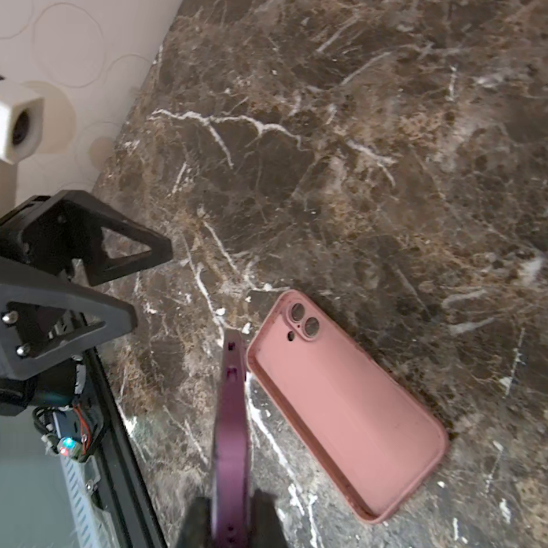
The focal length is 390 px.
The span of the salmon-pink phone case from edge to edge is 7.3cm.
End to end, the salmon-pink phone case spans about 15.1cm.
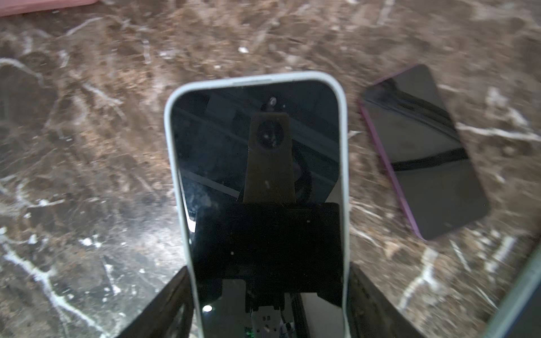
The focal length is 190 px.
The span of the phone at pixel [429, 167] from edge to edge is 7.2cm.
